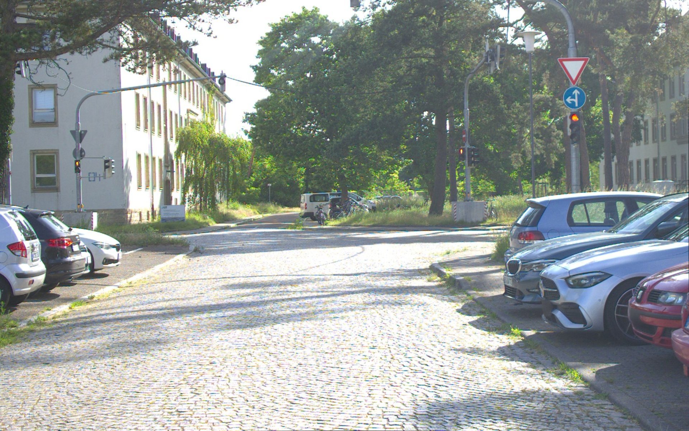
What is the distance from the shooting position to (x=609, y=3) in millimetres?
51535

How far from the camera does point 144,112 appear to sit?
6899cm

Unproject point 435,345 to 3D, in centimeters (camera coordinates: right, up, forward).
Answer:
(95, -136, 1256)

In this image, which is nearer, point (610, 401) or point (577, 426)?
point (577, 426)

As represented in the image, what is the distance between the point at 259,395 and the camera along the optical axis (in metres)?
9.42

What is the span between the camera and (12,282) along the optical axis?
16.8 m

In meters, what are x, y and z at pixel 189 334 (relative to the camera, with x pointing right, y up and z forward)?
(-1.71, -1.38, 13.81)

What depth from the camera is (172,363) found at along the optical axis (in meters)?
11.3

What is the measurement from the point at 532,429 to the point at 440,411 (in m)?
0.83

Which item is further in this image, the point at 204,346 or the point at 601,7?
the point at 601,7

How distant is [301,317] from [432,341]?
9.52ft

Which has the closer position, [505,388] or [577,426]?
[577,426]

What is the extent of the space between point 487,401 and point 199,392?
223 cm

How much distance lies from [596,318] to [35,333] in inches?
269

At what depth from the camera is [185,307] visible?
1742 centimetres

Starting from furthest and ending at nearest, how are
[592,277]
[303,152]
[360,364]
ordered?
[303,152] > [592,277] > [360,364]

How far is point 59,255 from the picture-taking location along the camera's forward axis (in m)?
19.3

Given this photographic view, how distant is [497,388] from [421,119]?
5288 cm

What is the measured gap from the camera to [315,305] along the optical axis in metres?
16.9

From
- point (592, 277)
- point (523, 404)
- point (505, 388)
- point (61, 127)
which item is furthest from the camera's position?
point (61, 127)

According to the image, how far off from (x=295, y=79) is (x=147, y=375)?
67.4m

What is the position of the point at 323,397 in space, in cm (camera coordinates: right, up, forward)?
(-14, -138, 920)

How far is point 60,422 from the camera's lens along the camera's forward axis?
841 centimetres
